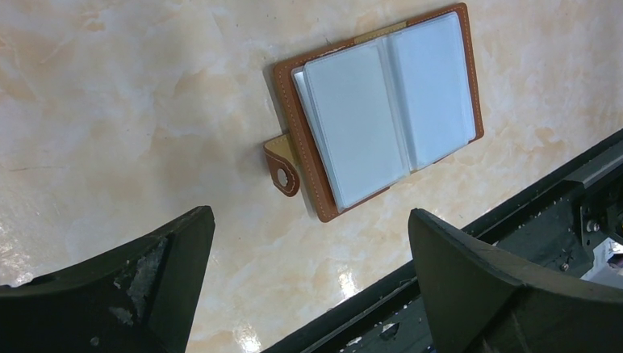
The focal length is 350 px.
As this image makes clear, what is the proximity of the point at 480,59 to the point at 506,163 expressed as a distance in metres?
0.098

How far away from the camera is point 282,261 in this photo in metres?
0.230

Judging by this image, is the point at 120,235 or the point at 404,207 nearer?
the point at 120,235

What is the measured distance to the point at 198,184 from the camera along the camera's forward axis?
19.6cm

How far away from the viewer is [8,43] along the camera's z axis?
0.484 ft

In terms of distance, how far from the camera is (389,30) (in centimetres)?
22.6

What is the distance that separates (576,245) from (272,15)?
0.401m

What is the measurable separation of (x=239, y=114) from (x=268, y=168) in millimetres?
37

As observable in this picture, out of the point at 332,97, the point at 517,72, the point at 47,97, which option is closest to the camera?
the point at 47,97

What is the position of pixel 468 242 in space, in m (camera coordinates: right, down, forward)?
(0.046, 0.019, 0.102)

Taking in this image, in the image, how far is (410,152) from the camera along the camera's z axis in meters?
0.248

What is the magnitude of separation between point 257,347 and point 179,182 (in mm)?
125

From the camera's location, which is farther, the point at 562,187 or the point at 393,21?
the point at 562,187

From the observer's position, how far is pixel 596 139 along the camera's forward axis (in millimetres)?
370

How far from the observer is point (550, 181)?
354mm

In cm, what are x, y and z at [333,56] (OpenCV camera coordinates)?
(1.3, -7.1, 20.5)

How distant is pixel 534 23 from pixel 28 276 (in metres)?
0.393

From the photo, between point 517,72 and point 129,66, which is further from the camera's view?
point 517,72

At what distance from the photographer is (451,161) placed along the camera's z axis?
0.280 m

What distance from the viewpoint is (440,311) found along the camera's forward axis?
0.372 feet

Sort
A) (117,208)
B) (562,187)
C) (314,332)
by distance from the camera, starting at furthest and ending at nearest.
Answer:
(562,187) > (314,332) > (117,208)

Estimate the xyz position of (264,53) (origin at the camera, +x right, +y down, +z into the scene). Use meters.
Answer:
(-0.027, -0.070, 0.197)

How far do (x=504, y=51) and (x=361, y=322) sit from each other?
0.248 metres
